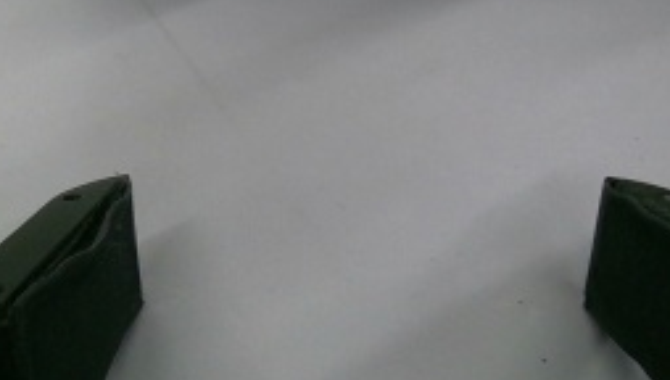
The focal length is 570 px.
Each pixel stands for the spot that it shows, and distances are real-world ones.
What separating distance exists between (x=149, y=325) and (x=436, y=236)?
5.9cm

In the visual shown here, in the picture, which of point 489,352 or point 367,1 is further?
point 367,1

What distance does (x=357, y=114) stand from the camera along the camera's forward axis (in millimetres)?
130

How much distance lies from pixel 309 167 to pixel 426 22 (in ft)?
0.165

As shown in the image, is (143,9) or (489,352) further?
(143,9)

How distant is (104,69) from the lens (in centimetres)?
13.2

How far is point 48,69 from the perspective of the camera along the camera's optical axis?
0.431ft

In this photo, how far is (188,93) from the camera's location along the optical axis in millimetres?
130

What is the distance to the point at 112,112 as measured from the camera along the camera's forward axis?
0.127 metres

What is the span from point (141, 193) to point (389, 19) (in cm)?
7.3

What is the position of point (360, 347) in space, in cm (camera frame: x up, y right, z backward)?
(-2.9, 0.5, -10.7)

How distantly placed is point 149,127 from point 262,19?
4.0cm

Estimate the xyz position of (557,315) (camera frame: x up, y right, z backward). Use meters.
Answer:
(-0.024, 0.043, -0.112)

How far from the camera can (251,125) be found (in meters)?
0.127

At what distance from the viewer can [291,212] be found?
118 millimetres

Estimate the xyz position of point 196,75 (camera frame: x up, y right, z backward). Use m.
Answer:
(0.027, -0.033, -0.133)

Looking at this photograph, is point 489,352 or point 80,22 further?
point 80,22

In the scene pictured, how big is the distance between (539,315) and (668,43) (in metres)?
0.080

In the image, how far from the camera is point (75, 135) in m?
0.124

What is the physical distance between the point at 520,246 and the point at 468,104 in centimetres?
3.5

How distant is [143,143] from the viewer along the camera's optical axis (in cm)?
12.4
